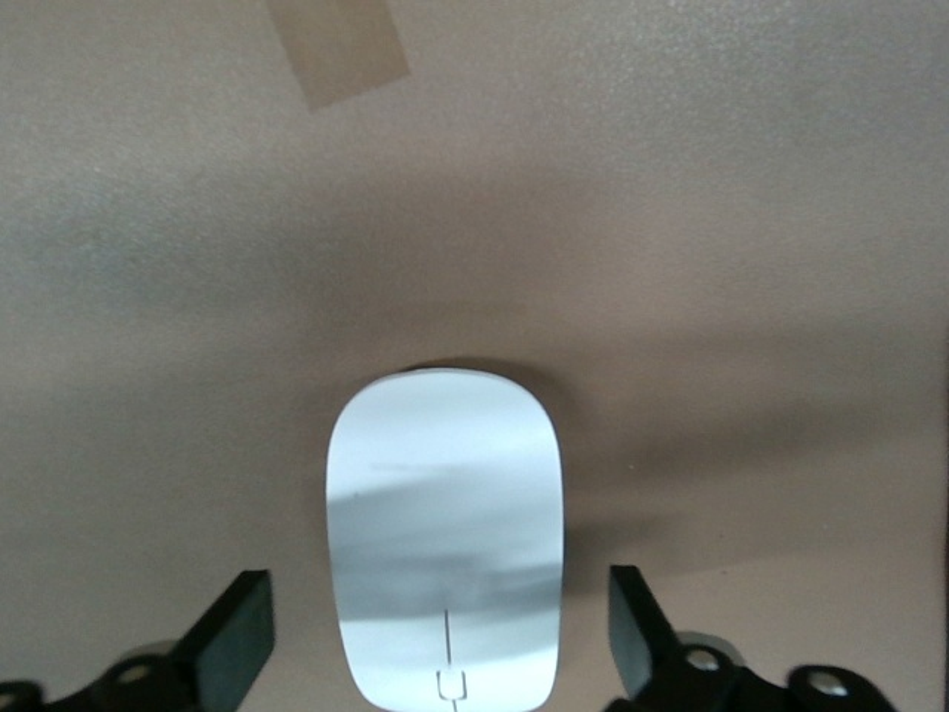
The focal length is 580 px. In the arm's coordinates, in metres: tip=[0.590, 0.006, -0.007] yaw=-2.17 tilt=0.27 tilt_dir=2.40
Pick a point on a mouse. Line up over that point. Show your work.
Mouse: at (444, 534)
Where the gripper would land: (443, 579)
Offset right in the picture ≈ 0.002 m
Offset up in the picture ≈ 0.025 m
Picture right, in the arm's axes = (cos(yaw), sin(yaw)) = (cos(-2.17), sin(-2.17)) = (-0.564, -0.826)
Picture up, in the arm's axes = (-sin(yaw), cos(yaw)) = (0.826, -0.564)
Move = offset right × picture right + offset up × picture up = 0.002 × (-0.564, -0.826) + 0.025 × (0.826, -0.564) = (0.020, -0.016) m
Goal = tip + move = (0.590, 0.006) + (0.020, -0.016) = (0.610, -0.010) m
Distance to move = √(0.020² + (-0.016)²) = 0.026 m
Lined up already (within 0.02 m)? 0.026 ≥ 0.02, so no
